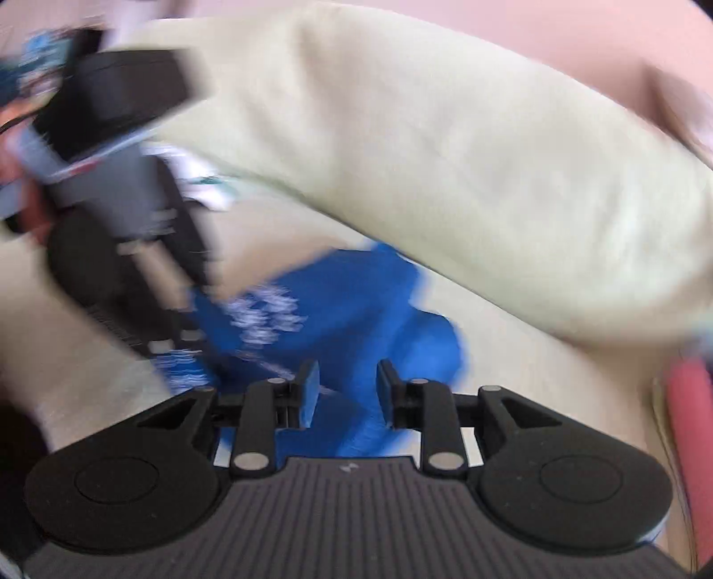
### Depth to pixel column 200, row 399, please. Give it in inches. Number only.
3.2

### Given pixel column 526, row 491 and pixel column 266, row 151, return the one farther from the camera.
pixel column 266, row 151

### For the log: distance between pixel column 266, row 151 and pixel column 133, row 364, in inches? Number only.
22.9

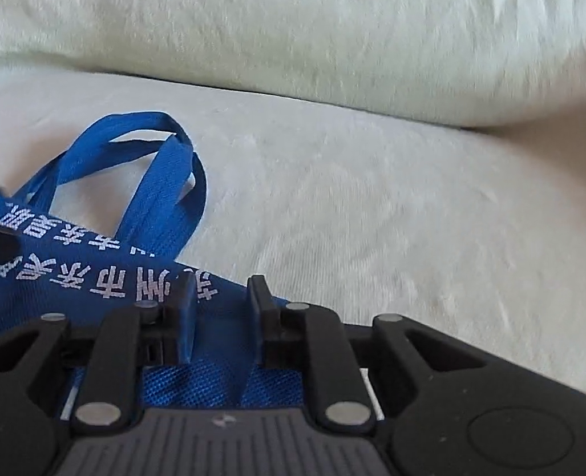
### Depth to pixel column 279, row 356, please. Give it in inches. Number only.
4.2

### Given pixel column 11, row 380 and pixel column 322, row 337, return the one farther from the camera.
pixel column 322, row 337

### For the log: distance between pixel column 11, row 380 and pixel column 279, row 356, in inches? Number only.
2.5

